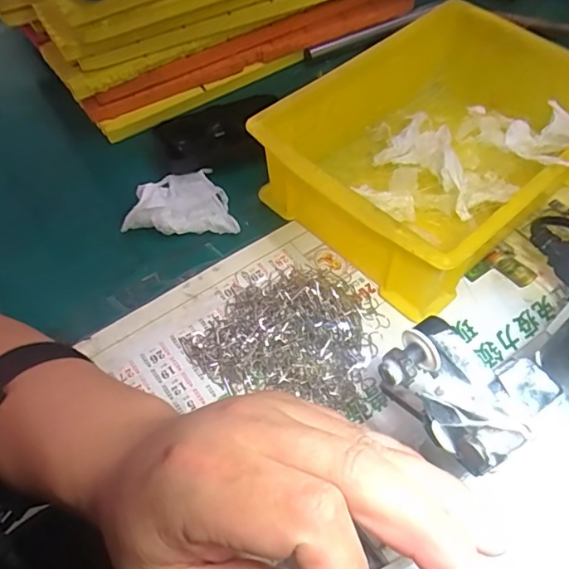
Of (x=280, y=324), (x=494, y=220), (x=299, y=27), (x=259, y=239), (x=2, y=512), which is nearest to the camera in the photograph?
(x=2, y=512)

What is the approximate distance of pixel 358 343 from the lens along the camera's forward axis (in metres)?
0.336

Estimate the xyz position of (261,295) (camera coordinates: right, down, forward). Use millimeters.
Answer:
(-16, 9, 357)

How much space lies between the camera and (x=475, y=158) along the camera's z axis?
15.86 inches

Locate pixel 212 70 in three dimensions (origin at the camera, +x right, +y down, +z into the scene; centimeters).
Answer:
(-6.6, -19.5, 48.7)

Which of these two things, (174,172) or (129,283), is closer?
(129,283)

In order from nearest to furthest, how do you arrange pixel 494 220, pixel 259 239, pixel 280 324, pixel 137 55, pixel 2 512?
pixel 2 512, pixel 494 220, pixel 280 324, pixel 259 239, pixel 137 55

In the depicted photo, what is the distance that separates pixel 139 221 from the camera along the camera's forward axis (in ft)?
1.278

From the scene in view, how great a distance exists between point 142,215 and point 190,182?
0.182 ft

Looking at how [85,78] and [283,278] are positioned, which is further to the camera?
[85,78]

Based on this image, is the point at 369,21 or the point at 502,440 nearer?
the point at 502,440

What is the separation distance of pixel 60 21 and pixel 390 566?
1.419ft

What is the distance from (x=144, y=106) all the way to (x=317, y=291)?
245 mm

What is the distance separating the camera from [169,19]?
1.419 ft

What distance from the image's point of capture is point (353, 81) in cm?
39.5

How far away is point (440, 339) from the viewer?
0.192 m

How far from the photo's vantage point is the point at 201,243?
0.393m

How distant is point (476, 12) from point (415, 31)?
0.170 feet

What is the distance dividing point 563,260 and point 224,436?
26.8 centimetres

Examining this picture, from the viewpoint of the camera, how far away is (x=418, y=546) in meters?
0.135

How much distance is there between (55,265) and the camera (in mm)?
390

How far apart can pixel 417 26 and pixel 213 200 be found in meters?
0.218

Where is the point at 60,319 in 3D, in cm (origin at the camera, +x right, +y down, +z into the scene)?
(-15.7, 2.5, 35.5)
